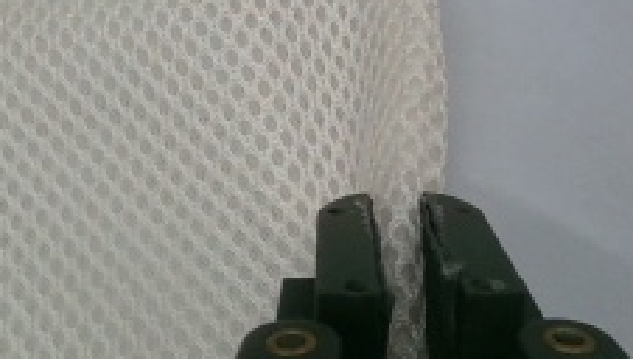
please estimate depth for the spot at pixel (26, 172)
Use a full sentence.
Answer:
From where the picture was taken, the spot at pixel (26, 172) is about 0.126 meters away.
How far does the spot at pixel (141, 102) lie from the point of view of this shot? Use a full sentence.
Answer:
The estimated depth of the spot at pixel (141, 102) from the camera is 0.128 meters.
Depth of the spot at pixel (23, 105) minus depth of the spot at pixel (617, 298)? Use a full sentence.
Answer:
The spot at pixel (23, 105) sits deeper in the scene than the spot at pixel (617, 298), by 0.029 meters.
